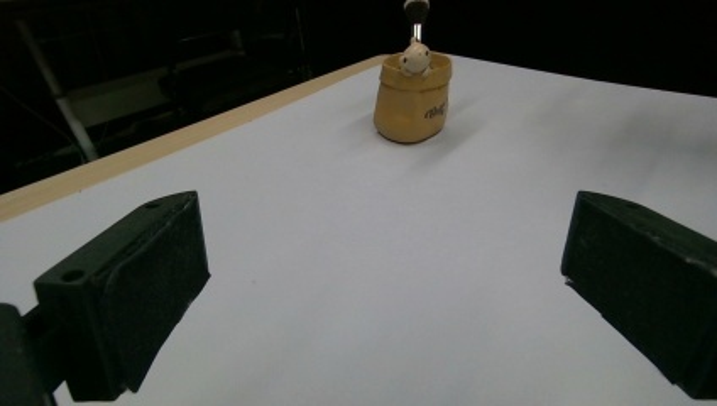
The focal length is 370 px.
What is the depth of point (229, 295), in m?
0.25
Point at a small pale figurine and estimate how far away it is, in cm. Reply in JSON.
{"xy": [416, 54], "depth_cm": 34.0}
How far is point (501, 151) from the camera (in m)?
0.39
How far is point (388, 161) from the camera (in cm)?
37.7
